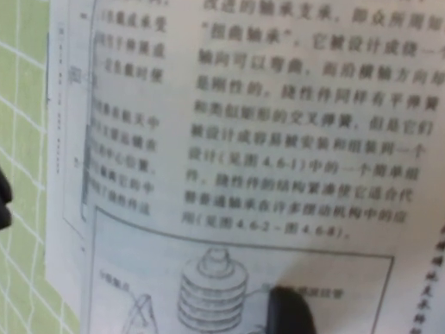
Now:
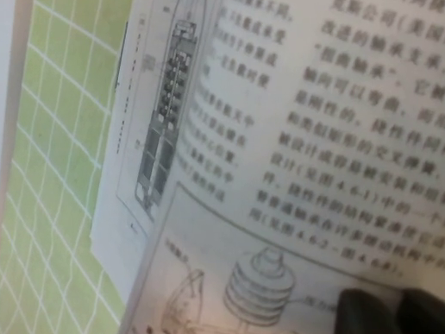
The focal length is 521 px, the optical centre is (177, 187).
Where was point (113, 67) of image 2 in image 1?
[41, 82]
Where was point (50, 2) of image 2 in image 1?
out of view
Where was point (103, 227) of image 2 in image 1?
[56, 253]
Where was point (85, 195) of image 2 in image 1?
[34, 220]
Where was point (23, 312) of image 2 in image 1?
out of view
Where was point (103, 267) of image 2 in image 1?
[62, 295]
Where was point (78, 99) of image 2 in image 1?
[12, 119]
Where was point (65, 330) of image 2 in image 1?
out of view
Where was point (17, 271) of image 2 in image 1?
out of view
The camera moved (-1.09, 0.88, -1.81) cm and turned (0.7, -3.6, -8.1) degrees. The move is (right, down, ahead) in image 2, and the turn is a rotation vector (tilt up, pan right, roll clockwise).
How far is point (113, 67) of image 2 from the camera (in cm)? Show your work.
Match in image 1: (41, 82)
Lens distortion: small
With the camera's turn undone = (41, 82) rotated by (-0.7, 3.6, 8.1) degrees = (91, 74)
Disparity in x = 91 - 113 = -22 px
Pixels from centre = 91 - 177 = -86 px
Depth = (focal length * move right - pixels from centre * move ahead) / disparity = (521 * (-1.09) - (-86) * (-1.81)) / (-22) = (-567.89 - 155.66) / (-22) = -723.55 / (-22) = 32.9 cm
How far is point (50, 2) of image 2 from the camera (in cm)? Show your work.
Match in image 1: out of view, so can't triangulate
Depth ~ 45.0 cm
